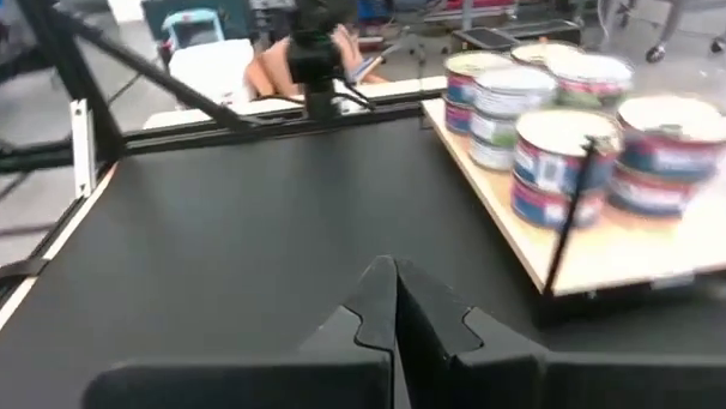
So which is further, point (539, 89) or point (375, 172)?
point (375, 172)
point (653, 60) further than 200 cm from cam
yep
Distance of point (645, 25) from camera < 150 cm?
nope
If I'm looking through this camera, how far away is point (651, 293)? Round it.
34 cm
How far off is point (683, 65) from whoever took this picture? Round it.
292 cm
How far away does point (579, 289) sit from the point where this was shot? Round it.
30 cm
